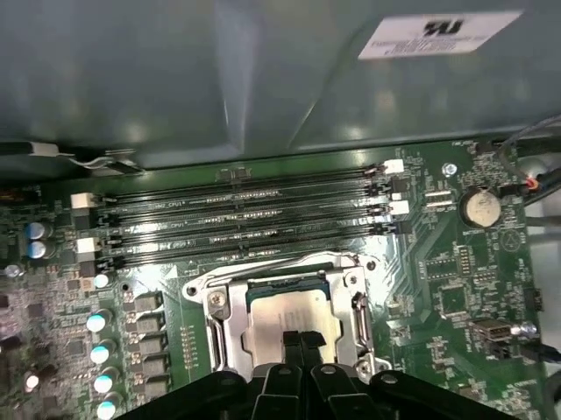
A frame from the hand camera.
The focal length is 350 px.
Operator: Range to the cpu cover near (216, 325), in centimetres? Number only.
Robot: 17.2
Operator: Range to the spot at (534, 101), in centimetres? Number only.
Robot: 14.0
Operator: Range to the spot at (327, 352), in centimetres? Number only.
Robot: 17.3
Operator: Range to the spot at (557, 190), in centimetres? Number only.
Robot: 20.9
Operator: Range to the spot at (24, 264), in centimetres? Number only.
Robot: 16.6
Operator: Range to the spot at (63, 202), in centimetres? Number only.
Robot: 17.0
